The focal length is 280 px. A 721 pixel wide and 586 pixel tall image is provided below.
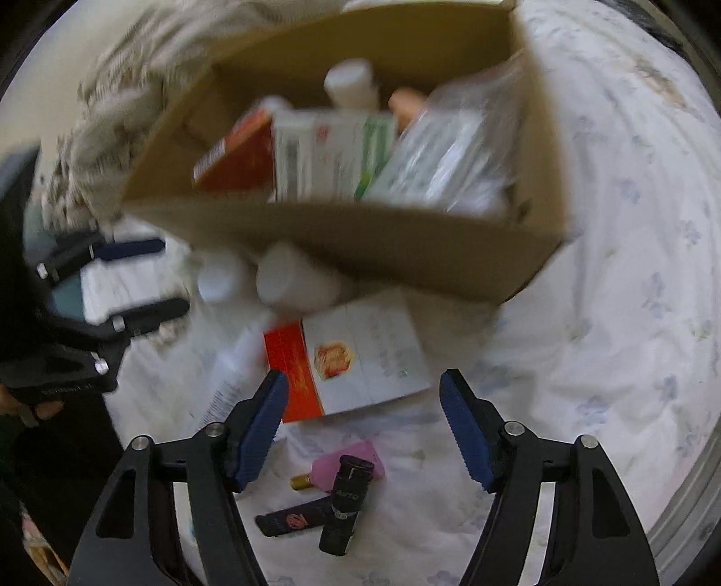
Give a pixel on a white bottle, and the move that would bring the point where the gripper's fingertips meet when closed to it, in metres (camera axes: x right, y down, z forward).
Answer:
(230,374), offset (-0.084, 0.010, 0.027)

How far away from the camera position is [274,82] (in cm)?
20.6

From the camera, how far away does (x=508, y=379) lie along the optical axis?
0.135m

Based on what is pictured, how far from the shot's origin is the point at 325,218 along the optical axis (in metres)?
0.095

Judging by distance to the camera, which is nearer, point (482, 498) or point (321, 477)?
point (482, 498)

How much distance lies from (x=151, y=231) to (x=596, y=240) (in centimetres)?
46.0

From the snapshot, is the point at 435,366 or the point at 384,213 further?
the point at 435,366

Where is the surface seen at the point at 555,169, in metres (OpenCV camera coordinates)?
(0.059, -0.040, 0.063)

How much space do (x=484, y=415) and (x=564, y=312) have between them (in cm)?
10.0

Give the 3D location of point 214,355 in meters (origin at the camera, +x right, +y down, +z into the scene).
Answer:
(-0.119, 0.045, 0.199)

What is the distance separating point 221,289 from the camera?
15.0cm

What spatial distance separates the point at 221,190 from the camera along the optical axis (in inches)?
8.09

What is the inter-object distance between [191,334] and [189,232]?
0.303 feet

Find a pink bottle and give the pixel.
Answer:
[326, 471]

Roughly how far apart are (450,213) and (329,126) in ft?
0.260

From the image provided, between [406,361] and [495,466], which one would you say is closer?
[495,466]

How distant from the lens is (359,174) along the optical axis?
14.4cm

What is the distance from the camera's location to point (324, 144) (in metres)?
0.113

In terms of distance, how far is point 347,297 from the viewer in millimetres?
164
